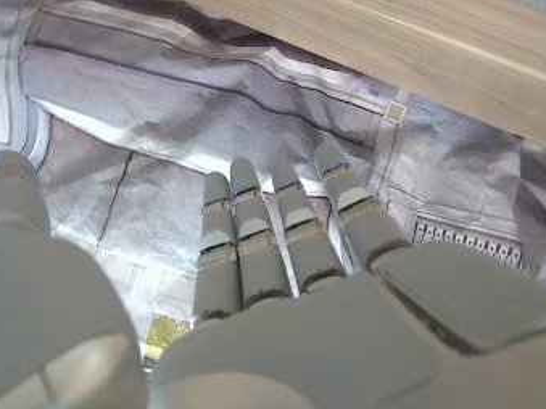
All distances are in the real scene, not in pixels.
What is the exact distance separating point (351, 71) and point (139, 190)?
354 mm

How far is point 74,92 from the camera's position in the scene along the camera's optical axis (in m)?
0.516

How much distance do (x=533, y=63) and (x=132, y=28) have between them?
0.495 meters

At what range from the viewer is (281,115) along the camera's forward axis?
1.870ft

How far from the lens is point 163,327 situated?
0.503m

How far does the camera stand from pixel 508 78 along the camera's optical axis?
392 mm

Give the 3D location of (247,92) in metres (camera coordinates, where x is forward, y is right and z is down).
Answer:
(0.557, -0.042, -0.157)

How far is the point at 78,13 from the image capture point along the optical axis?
0.530 metres

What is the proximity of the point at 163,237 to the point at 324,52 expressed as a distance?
0.335 meters

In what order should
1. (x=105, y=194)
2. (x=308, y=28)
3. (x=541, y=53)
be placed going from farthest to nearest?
(x=105, y=194) → (x=308, y=28) → (x=541, y=53)

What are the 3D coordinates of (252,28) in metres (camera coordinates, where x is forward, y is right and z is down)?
(0.554, -0.034, -0.244)

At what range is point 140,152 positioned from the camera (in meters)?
0.527

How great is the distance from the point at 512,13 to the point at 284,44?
1.073ft

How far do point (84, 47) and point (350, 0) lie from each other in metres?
0.386

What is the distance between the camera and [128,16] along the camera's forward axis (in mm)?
535

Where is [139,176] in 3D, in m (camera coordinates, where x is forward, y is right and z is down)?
(0.520, -0.199, -0.038)

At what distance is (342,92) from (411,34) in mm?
182

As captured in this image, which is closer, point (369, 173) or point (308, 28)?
point (308, 28)

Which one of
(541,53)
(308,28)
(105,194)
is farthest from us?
(105,194)

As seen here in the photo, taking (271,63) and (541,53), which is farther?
(271,63)

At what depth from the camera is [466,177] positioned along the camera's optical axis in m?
0.539

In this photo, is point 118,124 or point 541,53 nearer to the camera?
point 541,53

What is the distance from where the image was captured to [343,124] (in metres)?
0.566
